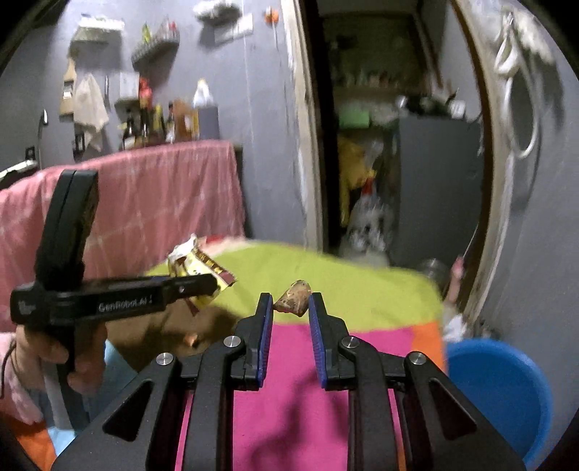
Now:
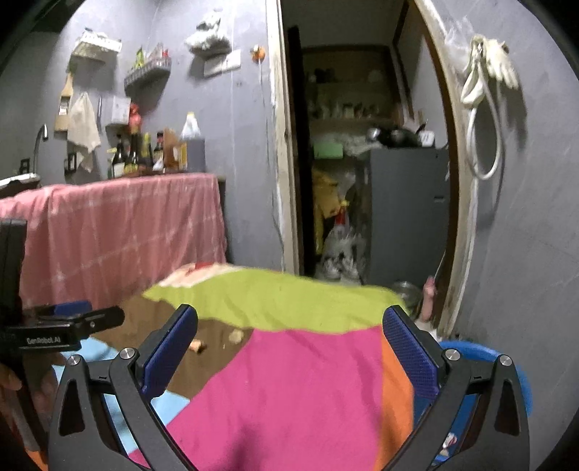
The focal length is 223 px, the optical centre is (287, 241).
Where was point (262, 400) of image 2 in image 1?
[258, 415]
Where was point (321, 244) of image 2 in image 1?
[347, 215]
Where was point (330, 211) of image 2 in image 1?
[356, 181]
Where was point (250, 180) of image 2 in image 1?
[269, 147]
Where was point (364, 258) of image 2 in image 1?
[392, 232]
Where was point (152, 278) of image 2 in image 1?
[160, 255]
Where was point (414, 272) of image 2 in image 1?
[444, 250]
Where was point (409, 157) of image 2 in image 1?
[439, 128]
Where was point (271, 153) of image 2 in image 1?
[291, 118]
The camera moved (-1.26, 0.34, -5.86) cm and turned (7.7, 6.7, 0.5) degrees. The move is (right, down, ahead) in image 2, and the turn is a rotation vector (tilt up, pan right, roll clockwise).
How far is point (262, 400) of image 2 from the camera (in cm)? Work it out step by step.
In image 1: (258, 415)
Lens distortion: too large to triangulate
Depth ≈ 16.9 cm
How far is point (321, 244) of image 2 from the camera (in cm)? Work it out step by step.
In image 1: (347, 215)
Lens distortion: small
Corrected for the turn = (347, 215) rotated by (-7.7, -6.7, -0.5) degrees = (319, 245)
Shift in x = 319 − 321 = -2 px, too small to triangulate
Depth ≈ 173.1 cm
